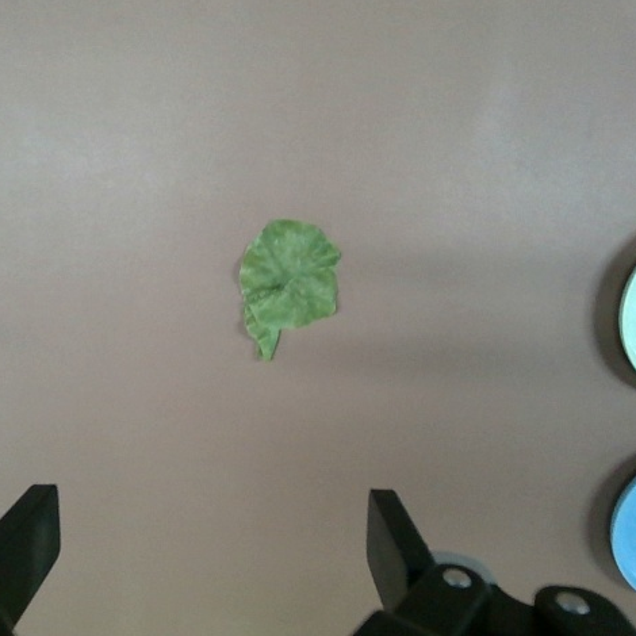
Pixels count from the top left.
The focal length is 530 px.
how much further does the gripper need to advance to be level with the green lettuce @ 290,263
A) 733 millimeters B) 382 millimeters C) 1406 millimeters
B
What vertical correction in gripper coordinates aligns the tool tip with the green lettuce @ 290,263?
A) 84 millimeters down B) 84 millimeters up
B
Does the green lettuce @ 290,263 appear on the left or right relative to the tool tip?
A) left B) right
B
